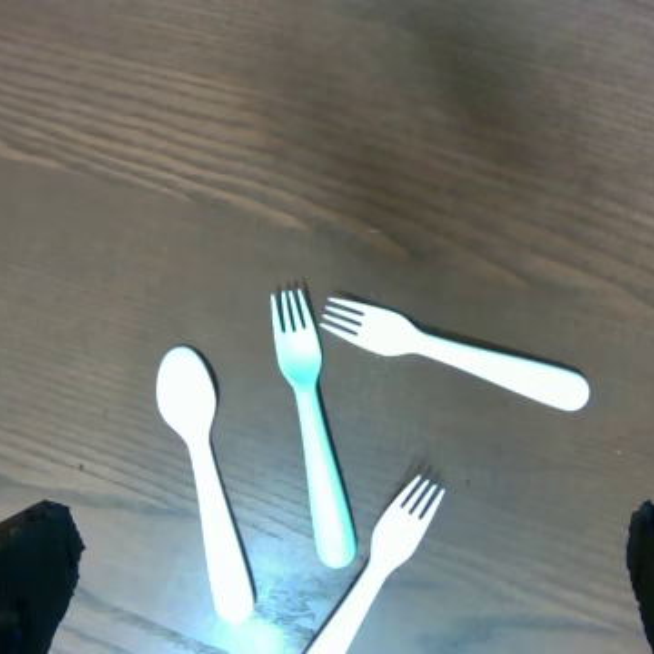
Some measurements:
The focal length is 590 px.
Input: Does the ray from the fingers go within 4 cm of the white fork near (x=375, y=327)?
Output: no
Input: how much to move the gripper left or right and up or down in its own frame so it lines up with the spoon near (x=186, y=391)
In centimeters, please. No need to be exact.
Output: left by 9 cm and down by 11 cm
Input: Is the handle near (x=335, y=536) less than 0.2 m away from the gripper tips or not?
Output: no
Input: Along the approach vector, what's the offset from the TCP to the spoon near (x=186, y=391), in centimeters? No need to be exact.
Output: about 23 cm
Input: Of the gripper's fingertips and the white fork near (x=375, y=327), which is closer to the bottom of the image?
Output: the gripper's fingertips
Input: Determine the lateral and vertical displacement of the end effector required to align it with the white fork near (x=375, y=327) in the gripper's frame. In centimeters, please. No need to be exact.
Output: right by 2 cm and down by 8 cm
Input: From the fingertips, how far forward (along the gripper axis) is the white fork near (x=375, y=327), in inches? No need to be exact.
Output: about 10 in
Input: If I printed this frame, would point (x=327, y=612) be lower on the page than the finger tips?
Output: yes
